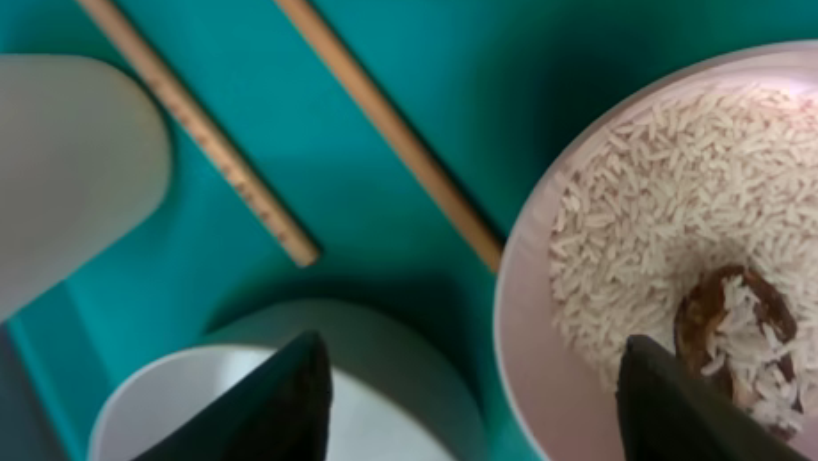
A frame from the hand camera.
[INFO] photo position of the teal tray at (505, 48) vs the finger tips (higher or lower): Higher
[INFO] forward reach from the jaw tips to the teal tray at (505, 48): 8 cm
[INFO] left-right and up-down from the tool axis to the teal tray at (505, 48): Right: 1 cm, up: 3 cm
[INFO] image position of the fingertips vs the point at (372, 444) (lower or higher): Higher
